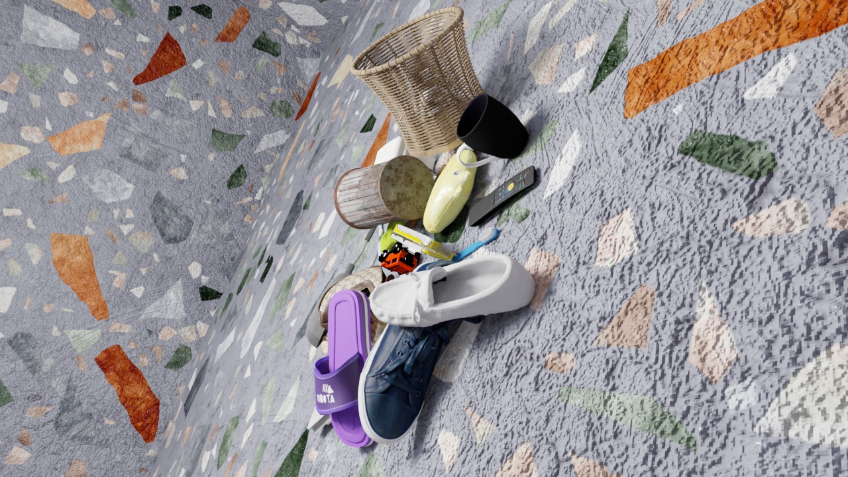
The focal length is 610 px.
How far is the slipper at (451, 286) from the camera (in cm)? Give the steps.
Edges: (369, 306), (531, 277)
Actual size parallel to the image plane ≈ 22.9 cm
Size in the image = √((531 - 369)² + (306 - 277)²) = 165 px
Distance from the camera = focal length × actual size / size in the image = 610 × 22.9 / 165 = 84.7 cm
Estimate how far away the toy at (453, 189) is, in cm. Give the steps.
Edges: (470, 148), (432, 233)
Actual size parallel to the image plane ≈ 16.8 cm
Size in the image = √((470 - 432)² + (233 - 148)²) = 93 px
Distance from the camera = focal length × actual size / size in the image = 610 × 16.8 / 93 = 110.2 cm
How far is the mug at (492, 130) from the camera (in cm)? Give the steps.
Edges: (464, 111), (523, 150)
Actual size parallel to the image plane ≈ 11.8 cm
Size in the image = √((523 - 464)² + (150 - 111)²) = 71 px
Distance from the camera = focal length × actual size / size in the image = 610 × 11.8 / 71 = 101.4 cm
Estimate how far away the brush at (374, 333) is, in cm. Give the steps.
Edges: (322, 349), (386, 323)
Actual size parallel to the image plane ≈ 13.2 cm
Size in the image = √((386 - 322)² + (349 - 323)²) = 69 px
Distance from the camera = focal length × actual size / size in the image = 610 × 13.2 / 69 = 116.7 cm
